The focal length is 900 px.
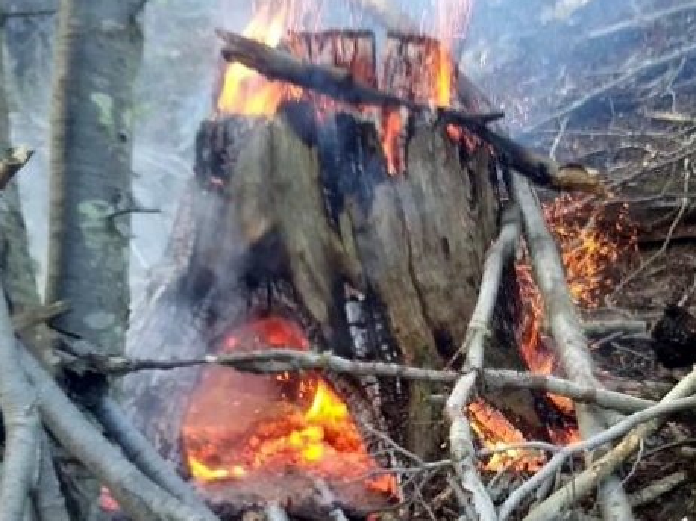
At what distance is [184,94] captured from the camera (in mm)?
11903

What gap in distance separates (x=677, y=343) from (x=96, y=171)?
208cm

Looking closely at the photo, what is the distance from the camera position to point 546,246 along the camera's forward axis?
342 cm

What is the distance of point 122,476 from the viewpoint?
234 centimetres

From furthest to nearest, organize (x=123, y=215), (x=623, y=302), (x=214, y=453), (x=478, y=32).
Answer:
(x=478, y=32) → (x=623, y=302) → (x=214, y=453) → (x=123, y=215)

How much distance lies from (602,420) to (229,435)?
66.4 inches

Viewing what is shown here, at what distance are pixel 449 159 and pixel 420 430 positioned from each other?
1032 mm

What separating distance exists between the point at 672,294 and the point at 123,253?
2.93 meters

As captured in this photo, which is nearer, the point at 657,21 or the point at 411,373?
the point at 411,373

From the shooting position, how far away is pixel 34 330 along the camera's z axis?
8.02 ft

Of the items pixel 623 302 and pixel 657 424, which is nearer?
pixel 657 424

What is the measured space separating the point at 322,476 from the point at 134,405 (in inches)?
31.3

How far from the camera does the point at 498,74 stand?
8.95 meters

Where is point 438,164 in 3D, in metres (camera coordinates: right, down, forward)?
(0.34, -0.36, 3.34)

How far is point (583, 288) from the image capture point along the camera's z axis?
4979 mm

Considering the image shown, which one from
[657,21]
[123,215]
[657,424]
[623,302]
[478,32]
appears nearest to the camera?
[657,424]

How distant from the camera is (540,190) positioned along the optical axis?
598 cm

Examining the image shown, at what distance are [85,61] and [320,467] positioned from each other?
175cm

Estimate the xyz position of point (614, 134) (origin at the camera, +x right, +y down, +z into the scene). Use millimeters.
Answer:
(1983, -941, 6622)

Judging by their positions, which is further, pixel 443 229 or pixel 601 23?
pixel 601 23

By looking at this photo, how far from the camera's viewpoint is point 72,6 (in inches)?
114

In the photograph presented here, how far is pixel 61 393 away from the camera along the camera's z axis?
7.72ft

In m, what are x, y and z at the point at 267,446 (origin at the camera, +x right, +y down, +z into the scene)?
(-0.33, 0.78, 3.76)
